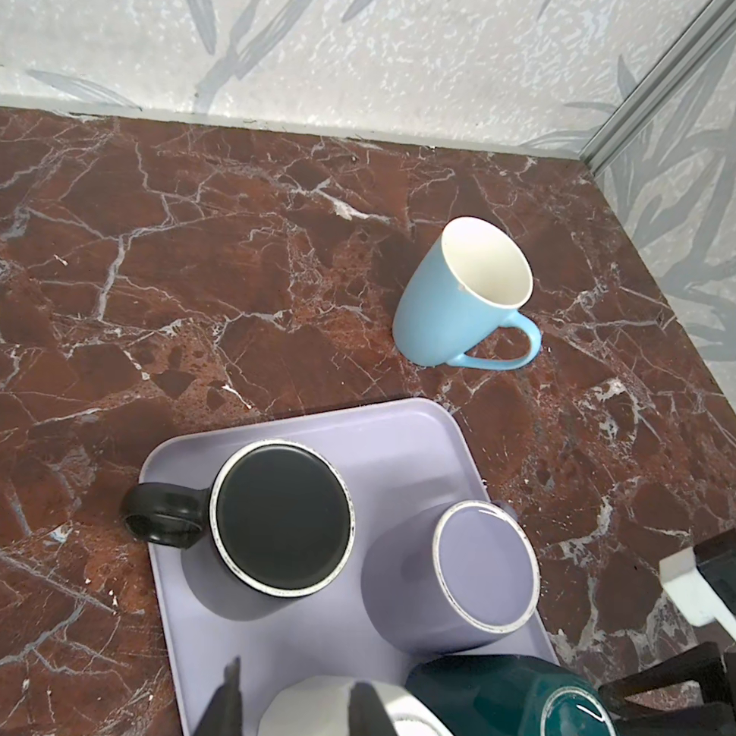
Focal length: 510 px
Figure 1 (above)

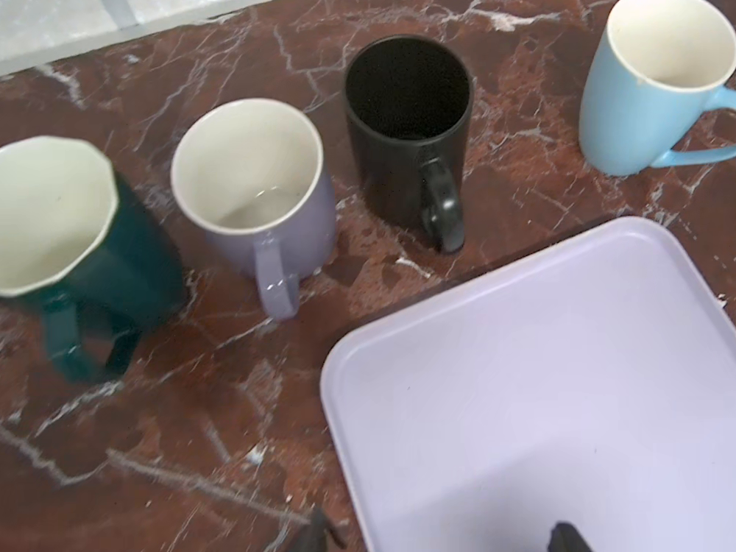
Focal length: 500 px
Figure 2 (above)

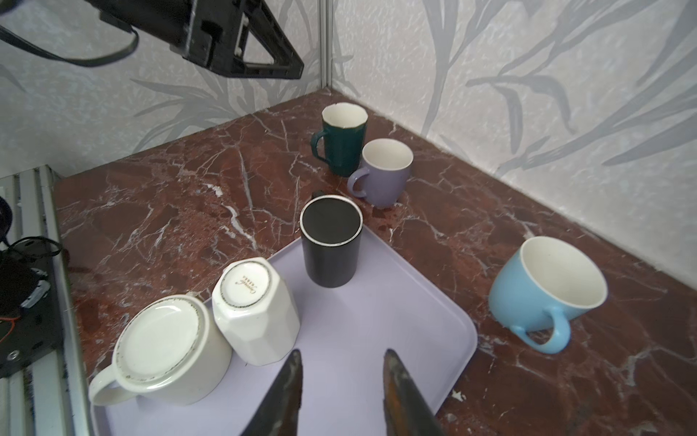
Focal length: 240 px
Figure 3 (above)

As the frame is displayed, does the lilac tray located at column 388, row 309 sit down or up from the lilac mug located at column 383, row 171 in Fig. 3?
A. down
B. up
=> A
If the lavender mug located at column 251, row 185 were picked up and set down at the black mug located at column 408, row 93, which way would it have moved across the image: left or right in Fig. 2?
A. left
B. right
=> B
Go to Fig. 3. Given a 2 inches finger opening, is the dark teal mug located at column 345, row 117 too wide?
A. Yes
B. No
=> A
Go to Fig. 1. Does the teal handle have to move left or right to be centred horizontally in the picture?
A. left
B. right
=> A
